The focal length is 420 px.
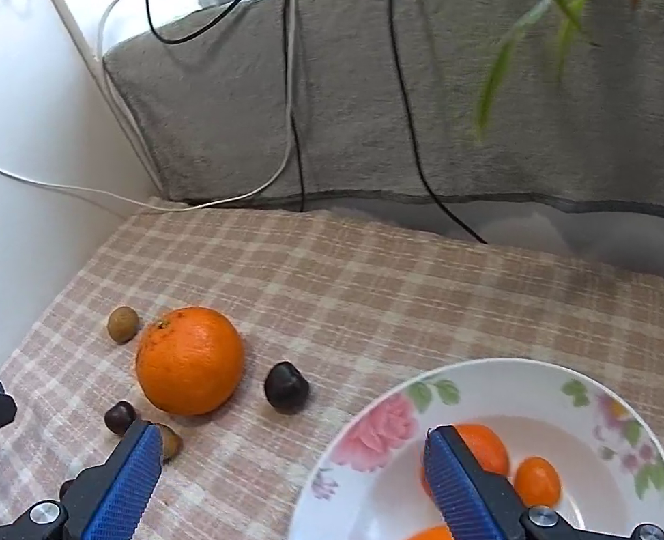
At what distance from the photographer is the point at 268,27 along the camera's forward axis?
27.6 centimetres

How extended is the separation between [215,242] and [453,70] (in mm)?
258

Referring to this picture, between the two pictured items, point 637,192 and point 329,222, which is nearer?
point 637,192

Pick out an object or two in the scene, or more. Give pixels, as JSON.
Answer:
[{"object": "plate", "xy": [650, 435]}]

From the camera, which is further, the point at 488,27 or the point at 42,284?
the point at 42,284

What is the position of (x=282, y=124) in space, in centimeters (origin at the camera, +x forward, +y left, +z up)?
(34.4, 4.0, 12.5)

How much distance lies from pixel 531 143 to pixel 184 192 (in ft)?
1.257

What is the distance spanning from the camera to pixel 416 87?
266 millimetres

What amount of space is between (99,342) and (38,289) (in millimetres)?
133

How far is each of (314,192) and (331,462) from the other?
0.259 m

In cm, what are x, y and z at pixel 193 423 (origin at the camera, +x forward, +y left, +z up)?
(24.9, 8.9, -9.8)

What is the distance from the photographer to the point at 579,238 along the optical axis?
0.930ft

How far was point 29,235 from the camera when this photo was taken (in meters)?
0.364

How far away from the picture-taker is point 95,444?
0.248 m

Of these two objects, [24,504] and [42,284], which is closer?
[24,504]

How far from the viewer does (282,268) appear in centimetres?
33.3

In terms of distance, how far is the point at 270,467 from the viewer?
8.49 inches

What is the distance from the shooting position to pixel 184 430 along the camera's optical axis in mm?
247
